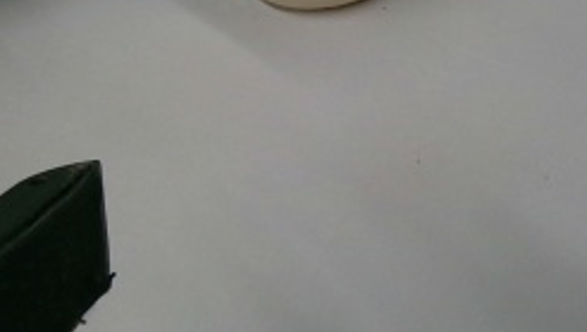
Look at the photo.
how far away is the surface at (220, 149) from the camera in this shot Roughly 23.9cm.
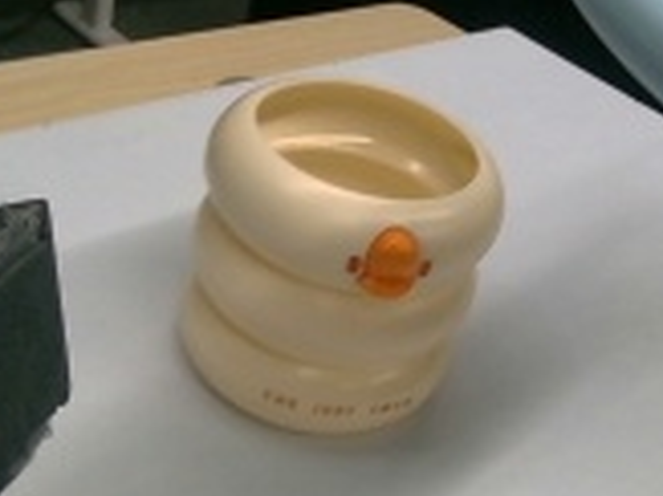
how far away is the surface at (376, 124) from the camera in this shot Roughly 33.7cm.
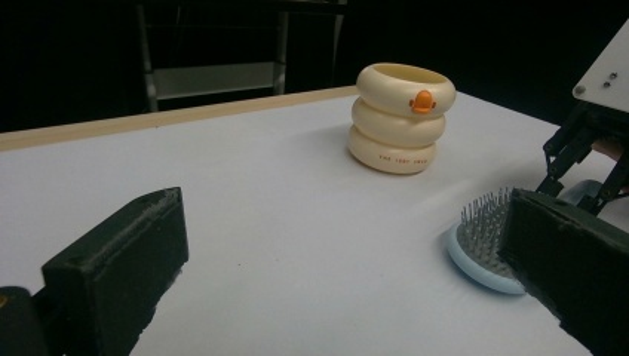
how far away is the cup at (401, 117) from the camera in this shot Roughly 31.7cm.
